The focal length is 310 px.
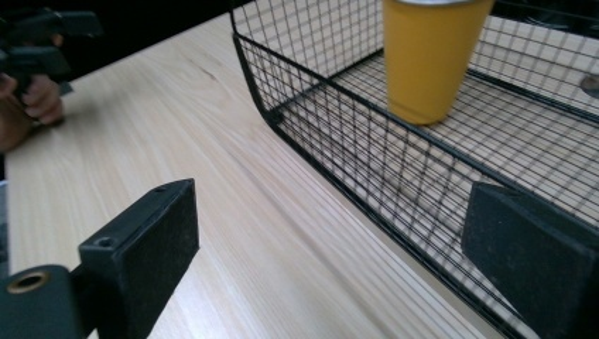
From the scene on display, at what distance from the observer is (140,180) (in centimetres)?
30.7

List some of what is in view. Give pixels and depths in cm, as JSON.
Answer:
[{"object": "cup", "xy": [431, 60], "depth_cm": 22.3}]

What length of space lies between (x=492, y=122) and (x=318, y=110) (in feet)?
0.538

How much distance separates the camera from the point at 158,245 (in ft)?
0.235

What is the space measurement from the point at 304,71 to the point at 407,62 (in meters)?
0.086

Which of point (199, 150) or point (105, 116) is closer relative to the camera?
point (199, 150)

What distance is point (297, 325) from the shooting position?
0.193 m

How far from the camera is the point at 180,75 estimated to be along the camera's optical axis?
439mm

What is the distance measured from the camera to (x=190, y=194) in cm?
8.9

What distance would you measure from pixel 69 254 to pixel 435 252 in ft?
0.961

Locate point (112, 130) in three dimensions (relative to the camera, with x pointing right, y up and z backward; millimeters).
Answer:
(-229, 49, -375)

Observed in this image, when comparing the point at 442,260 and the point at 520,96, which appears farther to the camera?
the point at 520,96

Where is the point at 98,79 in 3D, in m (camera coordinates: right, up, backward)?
(-0.312, 0.142, -0.475)

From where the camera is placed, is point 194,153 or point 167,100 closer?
point 194,153

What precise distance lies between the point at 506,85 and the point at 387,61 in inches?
5.43

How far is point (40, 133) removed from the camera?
1.305 ft

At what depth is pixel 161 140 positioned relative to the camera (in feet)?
1.128

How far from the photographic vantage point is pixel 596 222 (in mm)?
202
